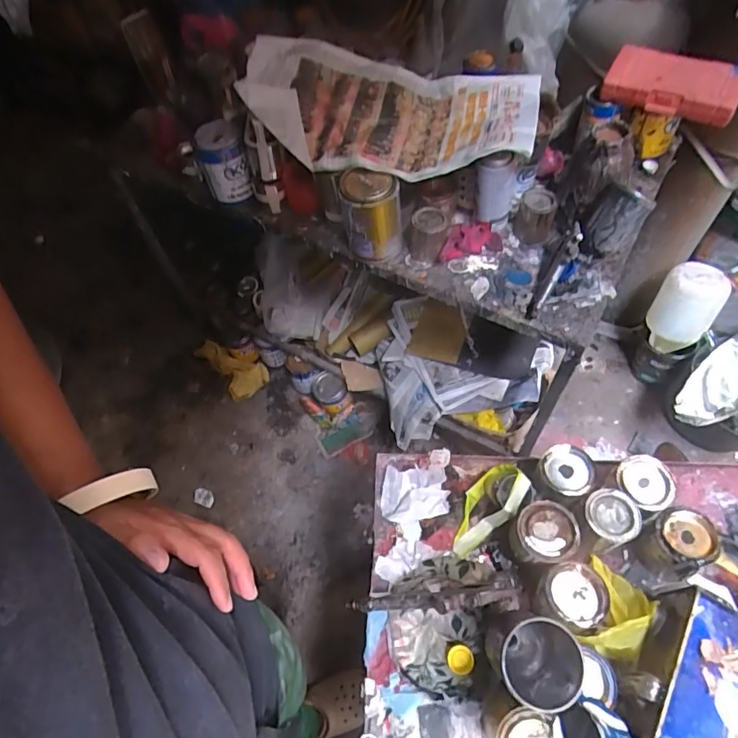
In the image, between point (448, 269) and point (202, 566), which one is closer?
point (202, 566)

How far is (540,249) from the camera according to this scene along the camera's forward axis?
936 millimetres

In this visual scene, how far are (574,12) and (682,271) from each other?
2.319ft

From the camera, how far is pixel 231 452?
1.55 metres

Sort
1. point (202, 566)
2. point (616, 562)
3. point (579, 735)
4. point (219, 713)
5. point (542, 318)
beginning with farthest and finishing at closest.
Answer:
point (542, 318) → point (616, 562) → point (579, 735) → point (202, 566) → point (219, 713)

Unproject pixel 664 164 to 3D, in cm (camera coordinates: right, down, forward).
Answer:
(61.3, -42.4, 103.9)

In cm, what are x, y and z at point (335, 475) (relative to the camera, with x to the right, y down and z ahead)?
(-10.0, 32.2, 150.7)

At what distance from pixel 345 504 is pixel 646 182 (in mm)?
1083

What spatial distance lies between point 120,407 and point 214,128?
1107 mm

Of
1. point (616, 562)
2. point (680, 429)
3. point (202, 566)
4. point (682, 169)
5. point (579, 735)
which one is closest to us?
point (202, 566)

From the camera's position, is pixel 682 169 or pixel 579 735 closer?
pixel 579 735

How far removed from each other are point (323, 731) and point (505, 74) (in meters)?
1.43

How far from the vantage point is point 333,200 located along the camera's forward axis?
0.95 m

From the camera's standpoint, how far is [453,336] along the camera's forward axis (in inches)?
52.74

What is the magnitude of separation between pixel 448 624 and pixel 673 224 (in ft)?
4.08

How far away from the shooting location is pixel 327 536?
4.590 feet

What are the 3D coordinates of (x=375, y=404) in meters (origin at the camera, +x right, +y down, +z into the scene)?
(0.021, 0.113, 1.589)

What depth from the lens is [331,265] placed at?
147.4 centimetres

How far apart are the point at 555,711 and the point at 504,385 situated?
882 mm

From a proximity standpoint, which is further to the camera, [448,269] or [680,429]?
[680,429]

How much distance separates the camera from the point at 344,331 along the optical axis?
150.8 cm

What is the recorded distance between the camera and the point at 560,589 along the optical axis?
1.964ft

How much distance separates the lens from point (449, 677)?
597 millimetres
